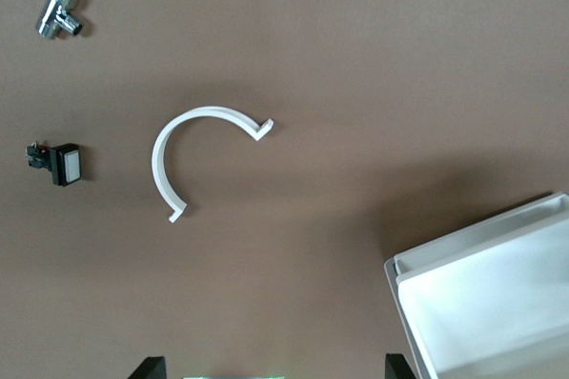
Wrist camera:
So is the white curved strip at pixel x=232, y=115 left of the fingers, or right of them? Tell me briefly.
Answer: Relative to the gripper, the white curved strip at pixel x=232, y=115 is on the left.
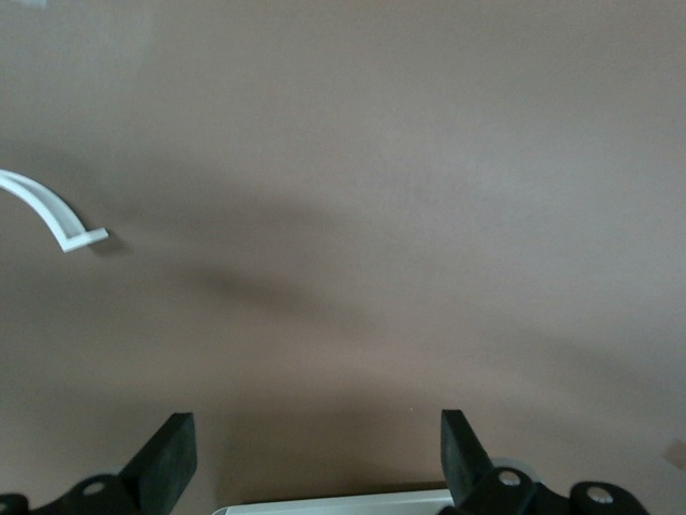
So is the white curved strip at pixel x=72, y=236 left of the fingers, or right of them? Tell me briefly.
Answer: Relative to the gripper, the white curved strip at pixel x=72, y=236 is on the left.
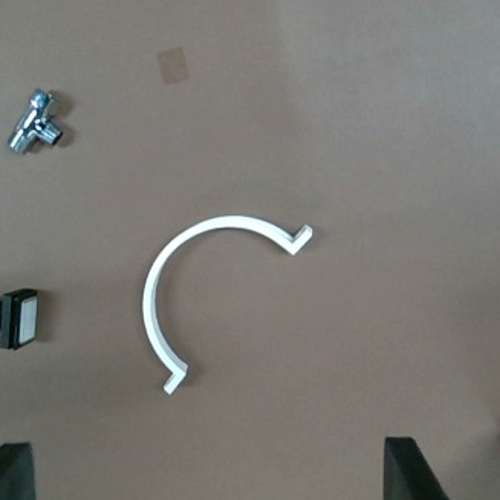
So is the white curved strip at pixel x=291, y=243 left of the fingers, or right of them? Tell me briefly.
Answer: Relative to the gripper, the white curved strip at pixel x=291, y=243 is on the right.
